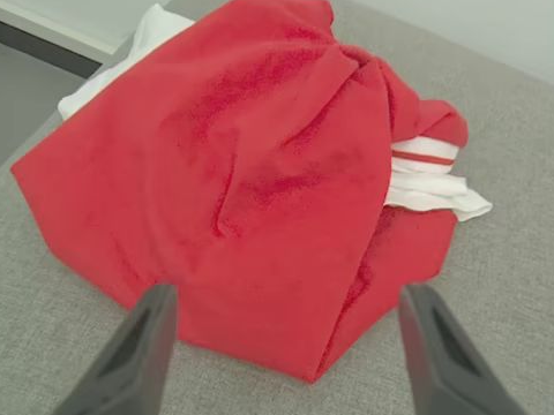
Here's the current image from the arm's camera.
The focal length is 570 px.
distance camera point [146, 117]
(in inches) 9.0 inches
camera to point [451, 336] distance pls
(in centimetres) 8.5 centimetres
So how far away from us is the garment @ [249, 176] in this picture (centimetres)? 22.1 centimetres
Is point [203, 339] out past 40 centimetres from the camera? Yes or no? No
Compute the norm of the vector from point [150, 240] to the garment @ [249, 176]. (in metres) 0.046 metres
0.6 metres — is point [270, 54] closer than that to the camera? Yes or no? Yes
